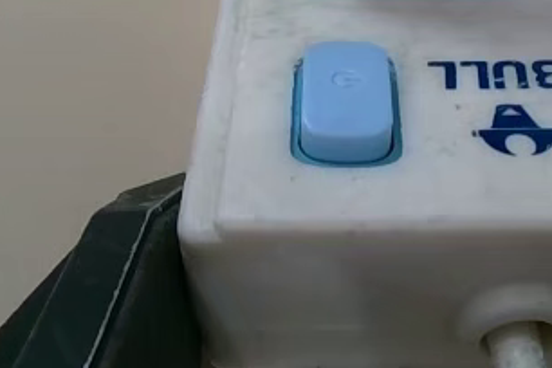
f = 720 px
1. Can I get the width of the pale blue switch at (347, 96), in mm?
10 millimetres
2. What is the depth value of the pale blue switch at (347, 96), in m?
0.081 metres
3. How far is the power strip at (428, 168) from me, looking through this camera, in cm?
7.8 centimetres
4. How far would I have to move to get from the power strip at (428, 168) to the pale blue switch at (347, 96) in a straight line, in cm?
1.2 centimetres
